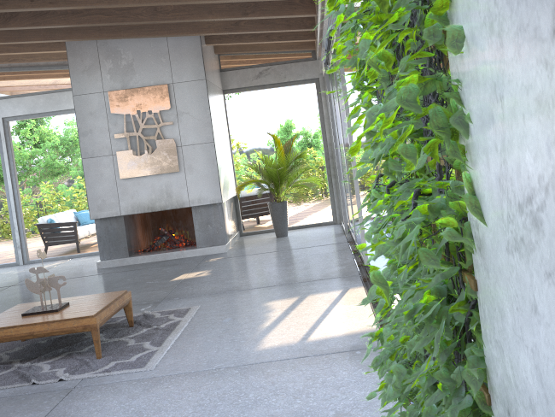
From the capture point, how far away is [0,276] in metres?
12.8

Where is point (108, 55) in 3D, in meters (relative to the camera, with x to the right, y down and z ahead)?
(-2.56, -2.33, 11.69)

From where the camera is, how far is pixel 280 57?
13690mm

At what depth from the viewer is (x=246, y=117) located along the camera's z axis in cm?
1380

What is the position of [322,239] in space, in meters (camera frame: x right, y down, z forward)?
(0.70, 0.48, 11.77)

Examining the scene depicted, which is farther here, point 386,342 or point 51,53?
point 51,53

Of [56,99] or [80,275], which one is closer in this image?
[80,275]

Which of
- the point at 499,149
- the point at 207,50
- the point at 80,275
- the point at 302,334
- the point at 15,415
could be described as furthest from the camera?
the point at 207,50

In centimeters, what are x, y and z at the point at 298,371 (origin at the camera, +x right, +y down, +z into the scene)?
(14, 105, 493)

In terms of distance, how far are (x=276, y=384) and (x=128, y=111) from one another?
25.5ft

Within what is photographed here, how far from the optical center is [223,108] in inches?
529

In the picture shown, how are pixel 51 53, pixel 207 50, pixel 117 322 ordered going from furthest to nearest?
pixel 51 53 > pixel 207 50 > pixel 117 322

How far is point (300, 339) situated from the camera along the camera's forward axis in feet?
18.8

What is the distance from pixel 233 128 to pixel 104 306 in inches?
309

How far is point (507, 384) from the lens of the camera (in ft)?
3.85

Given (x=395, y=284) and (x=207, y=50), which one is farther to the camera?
(x=207, y=50)

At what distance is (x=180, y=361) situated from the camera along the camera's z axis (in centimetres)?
561

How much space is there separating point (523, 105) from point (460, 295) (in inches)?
24.5

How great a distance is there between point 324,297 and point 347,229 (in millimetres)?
4865

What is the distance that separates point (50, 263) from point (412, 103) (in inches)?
519

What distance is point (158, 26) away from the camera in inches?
434

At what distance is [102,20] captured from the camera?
32.4 ft

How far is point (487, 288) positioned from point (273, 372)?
3.88m
